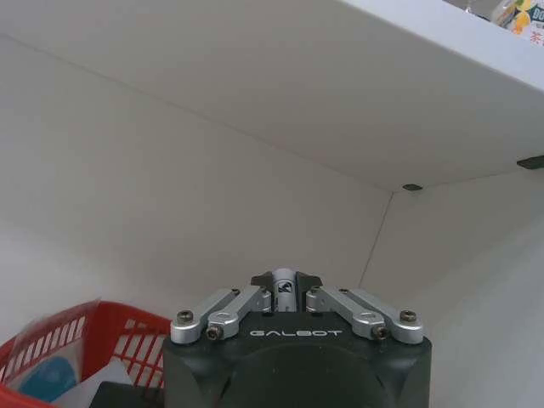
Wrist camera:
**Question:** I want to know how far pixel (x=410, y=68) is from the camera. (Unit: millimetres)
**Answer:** about 149 millimetres

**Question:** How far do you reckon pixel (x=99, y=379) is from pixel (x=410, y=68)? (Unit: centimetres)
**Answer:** about 34.7 centimetres

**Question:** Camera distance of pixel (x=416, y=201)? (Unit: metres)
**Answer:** about 0.313 metres

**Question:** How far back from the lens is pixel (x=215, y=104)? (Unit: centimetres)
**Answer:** about 30.0 centimetres

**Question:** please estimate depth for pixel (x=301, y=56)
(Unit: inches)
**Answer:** about 6.8 inches

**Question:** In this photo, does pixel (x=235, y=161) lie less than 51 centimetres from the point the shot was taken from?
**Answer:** yes

